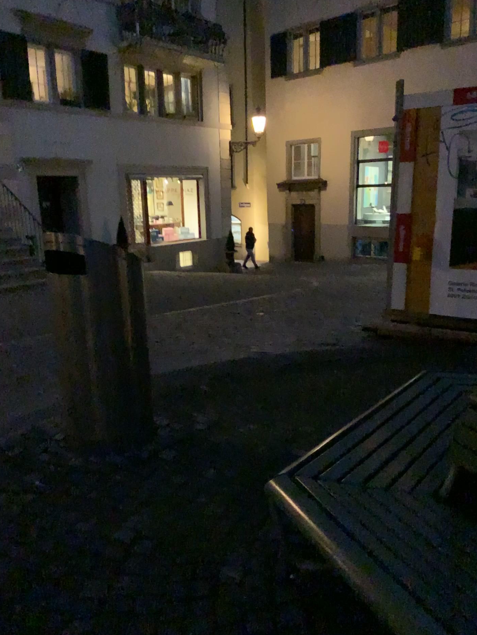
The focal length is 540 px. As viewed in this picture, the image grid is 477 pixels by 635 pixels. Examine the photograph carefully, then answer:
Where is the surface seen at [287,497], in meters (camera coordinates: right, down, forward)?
(0.16, 0.57, 1.71)

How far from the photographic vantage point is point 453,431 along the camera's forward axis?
2.20 meters

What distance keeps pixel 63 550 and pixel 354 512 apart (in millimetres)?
1183

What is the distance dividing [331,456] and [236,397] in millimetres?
1867

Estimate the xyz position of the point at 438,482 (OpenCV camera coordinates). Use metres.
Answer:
(0.67, 0.55, 1.83)

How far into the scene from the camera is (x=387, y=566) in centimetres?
138

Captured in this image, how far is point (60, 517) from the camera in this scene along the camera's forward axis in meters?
2.32

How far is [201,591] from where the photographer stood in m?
1.87

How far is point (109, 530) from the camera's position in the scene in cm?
223

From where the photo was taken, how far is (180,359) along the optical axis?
15.4 feet

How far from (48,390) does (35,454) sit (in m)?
1.27

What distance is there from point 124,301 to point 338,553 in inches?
67.7

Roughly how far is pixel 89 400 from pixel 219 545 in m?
1.14

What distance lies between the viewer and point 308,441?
3046 mm

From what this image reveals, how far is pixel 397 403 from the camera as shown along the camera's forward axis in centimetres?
249

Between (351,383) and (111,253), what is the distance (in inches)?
84.8

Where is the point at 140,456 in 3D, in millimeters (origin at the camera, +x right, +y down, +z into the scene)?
(-520, 737, 2868)

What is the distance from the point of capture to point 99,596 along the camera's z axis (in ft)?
6.15
